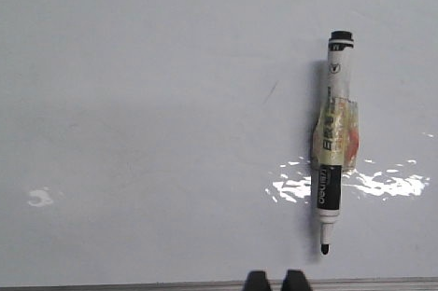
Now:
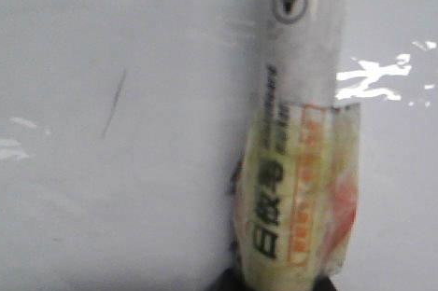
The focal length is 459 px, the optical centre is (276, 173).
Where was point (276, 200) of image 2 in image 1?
[331, 129]
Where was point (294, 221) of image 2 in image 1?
[337, 136]
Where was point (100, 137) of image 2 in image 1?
[266, 109]
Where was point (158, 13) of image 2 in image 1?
[296, 70]
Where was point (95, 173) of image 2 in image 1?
[261, 122]
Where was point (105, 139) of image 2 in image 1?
[267, 110]
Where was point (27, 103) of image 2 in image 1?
[245, 93]
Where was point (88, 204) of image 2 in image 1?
[255, 133]
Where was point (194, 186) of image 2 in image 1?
[295, 134]
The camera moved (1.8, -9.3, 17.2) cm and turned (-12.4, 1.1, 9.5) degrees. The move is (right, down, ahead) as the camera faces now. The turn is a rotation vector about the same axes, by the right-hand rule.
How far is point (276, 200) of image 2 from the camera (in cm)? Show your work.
Match in image 1: (331, 129)
Lens distortion: small
Without the rotation = (331, 129) rotated by (12.4, -1.1, -9.5) degrees = (308, 17)
Shift in y = 17 - 200 = -183 px
Pixels from centre = 17 - 173 = -156 px
Depth = (focal length · move down - pixels from centre · move ahead) / shift = (459 · (-9.3) - (-156) · 17.2) / (-183) = (-4268.7 - (-2683.2)) / (-183) = -1585.5 / (-183) = 8.7 cm
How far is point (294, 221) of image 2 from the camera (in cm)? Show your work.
Match in image 1: (337, 136)
Lens distortion: small
Without the rotation = (337, 136) rotated by (12.4, -1.1, -9.5) degrees = (315, 24)
Shift in y = 24 - 221 = -197 px
Pixels from centre = 24 - 173 = -149 px
Depth = (focal length · move down - pixels from centre · move ahead) / shift = (459 · (-9.3) - (-149) · 17.2) / (-197) = (-4268.7 - (-2562.8)) / (-197) = -1705.9 / (-197) = 8.7 cm
